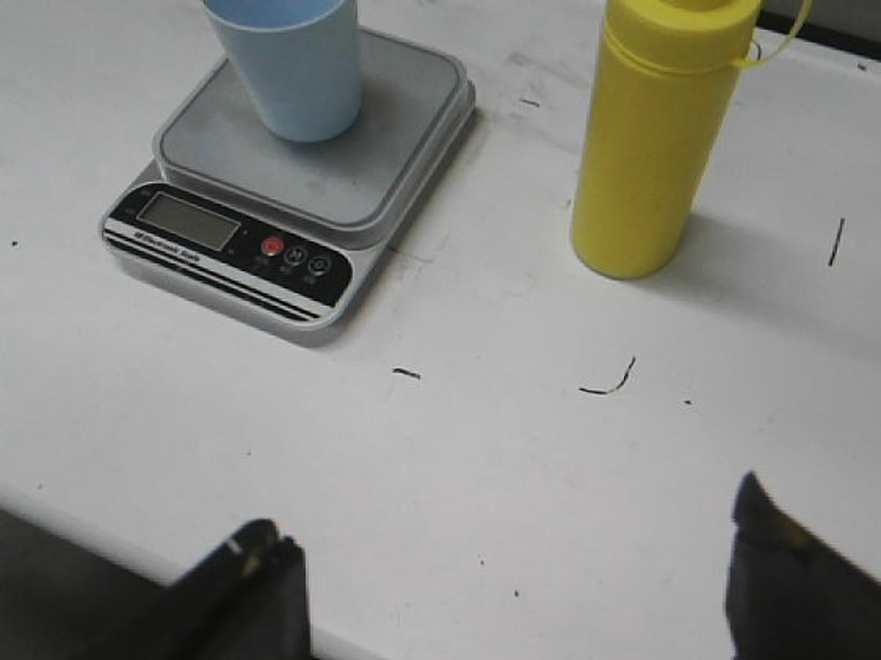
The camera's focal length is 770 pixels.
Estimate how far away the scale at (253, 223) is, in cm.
46.3
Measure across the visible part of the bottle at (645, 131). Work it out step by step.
Physical size ≈ 5.7 cm
Opposite edges: (588, 122), (712, 143)
Apparent size = √((712 − 588)² + (143 − 122)²) = 126 px
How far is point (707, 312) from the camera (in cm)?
43.1
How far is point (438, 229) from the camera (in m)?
0.453
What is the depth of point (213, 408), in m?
0.394
